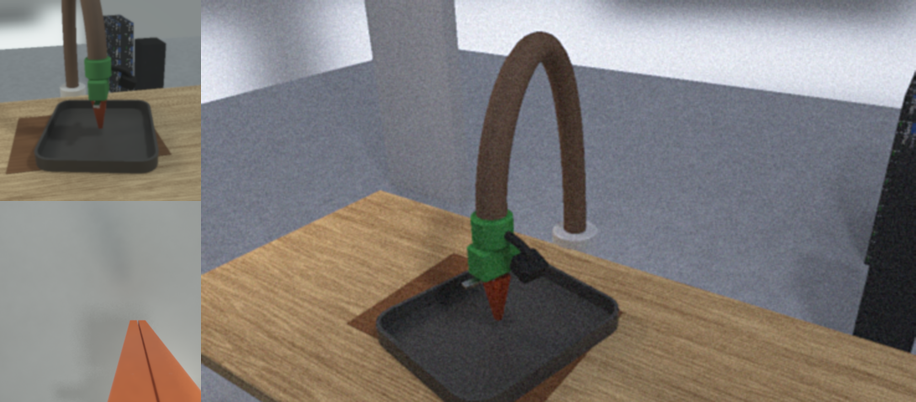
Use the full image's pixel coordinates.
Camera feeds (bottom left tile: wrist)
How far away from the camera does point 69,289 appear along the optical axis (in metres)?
0.138

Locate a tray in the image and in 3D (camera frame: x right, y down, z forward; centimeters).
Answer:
(107, 266), at (0.5, -2.2, 13.1)

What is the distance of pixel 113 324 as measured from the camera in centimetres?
14.6

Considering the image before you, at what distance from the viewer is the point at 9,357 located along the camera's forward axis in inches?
6.38

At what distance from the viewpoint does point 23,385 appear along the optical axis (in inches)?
6.74

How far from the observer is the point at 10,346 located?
158 mm

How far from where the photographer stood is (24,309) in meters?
0.146

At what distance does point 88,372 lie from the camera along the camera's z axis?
0.534 feet
